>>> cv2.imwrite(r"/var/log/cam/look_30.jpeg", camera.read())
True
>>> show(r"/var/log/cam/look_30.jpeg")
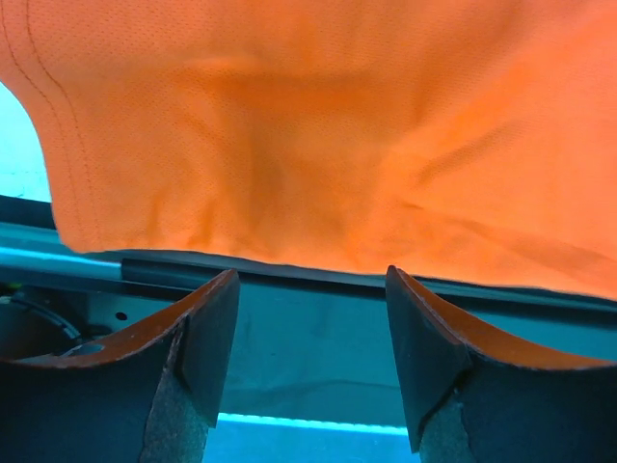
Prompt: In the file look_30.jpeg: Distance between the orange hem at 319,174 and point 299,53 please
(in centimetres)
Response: 4.8

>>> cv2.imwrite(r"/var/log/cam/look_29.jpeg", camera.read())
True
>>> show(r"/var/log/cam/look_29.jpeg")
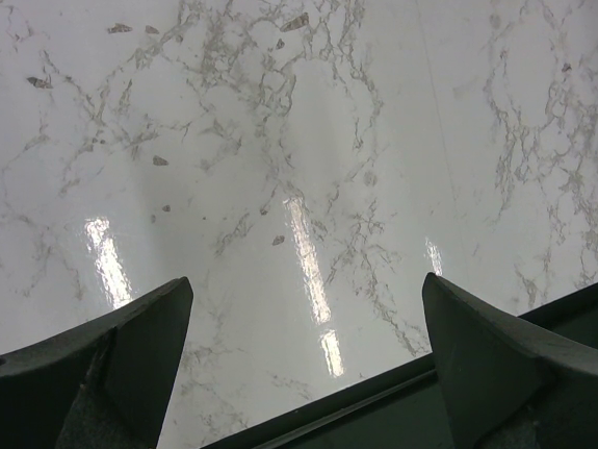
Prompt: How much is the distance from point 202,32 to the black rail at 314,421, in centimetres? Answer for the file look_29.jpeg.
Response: 31.8

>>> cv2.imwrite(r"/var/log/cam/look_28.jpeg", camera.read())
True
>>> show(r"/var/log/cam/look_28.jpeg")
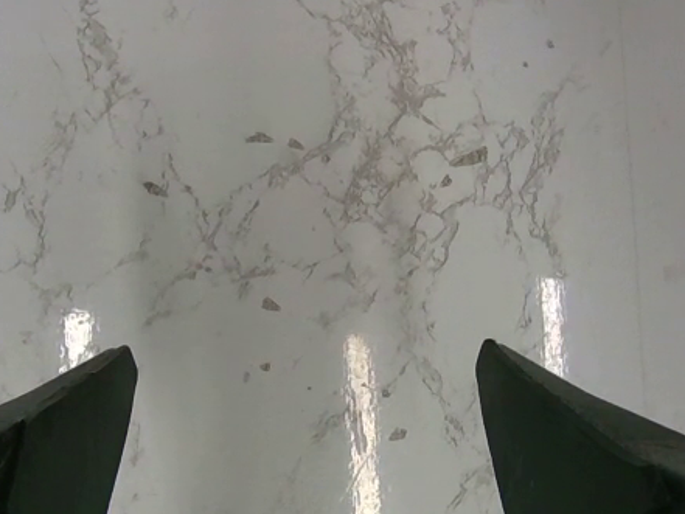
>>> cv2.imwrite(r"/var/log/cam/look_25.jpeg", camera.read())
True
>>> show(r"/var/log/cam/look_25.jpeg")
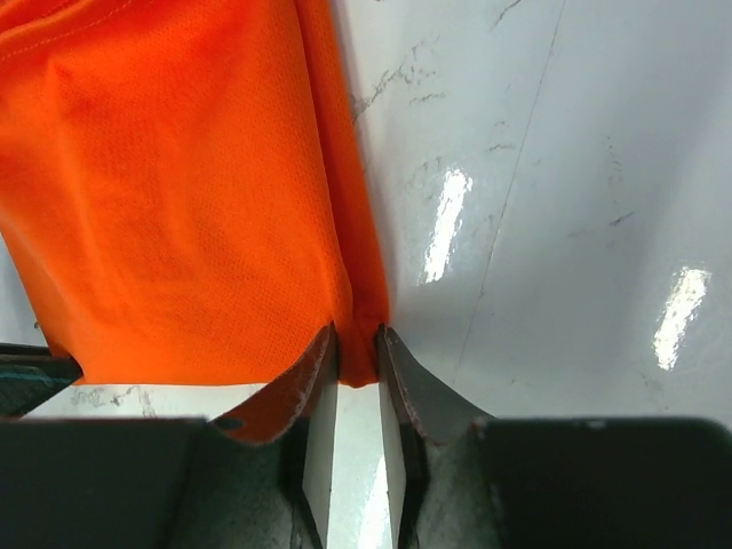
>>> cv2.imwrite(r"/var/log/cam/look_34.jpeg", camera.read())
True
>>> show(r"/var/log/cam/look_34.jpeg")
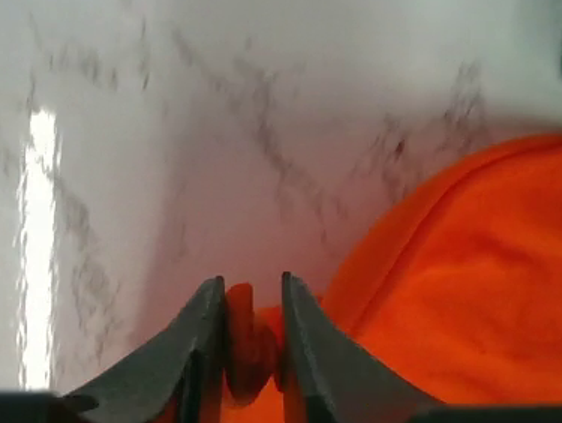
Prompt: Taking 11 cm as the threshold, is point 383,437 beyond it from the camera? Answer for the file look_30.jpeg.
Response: yes

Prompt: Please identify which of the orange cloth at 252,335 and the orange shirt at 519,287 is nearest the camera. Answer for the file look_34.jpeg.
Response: orange cloth

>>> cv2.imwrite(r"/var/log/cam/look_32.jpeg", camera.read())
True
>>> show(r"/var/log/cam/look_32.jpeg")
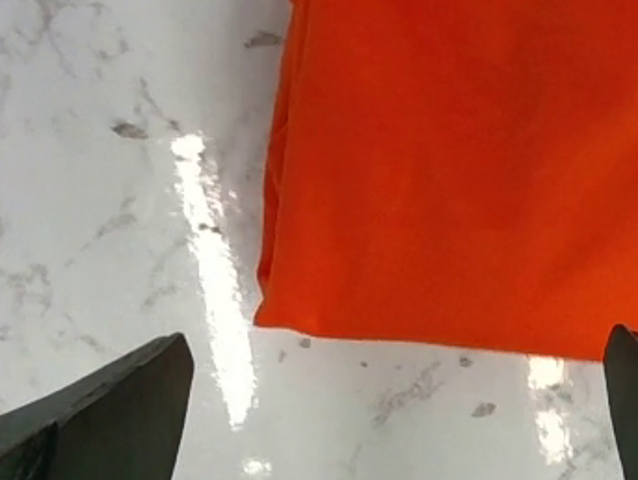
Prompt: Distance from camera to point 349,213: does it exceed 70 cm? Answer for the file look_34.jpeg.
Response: no

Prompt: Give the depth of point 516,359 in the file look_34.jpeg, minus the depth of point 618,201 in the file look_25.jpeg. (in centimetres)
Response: 19.3

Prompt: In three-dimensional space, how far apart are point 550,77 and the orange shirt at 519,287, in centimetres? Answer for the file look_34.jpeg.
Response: 10.6

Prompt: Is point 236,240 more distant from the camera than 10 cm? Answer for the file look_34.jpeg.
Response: yes

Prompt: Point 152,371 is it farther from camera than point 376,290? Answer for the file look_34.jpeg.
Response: no

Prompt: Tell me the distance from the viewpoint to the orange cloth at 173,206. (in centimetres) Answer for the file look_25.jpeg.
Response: 17.4

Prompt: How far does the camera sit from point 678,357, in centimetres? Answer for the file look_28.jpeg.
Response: 40.1

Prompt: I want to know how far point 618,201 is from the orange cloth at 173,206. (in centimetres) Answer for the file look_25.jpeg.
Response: 15.3

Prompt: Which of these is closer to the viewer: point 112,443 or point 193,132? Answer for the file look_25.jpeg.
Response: point 112,443

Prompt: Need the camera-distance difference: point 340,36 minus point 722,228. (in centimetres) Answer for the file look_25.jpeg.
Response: 3.7

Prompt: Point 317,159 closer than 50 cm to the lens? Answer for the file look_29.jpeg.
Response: yes

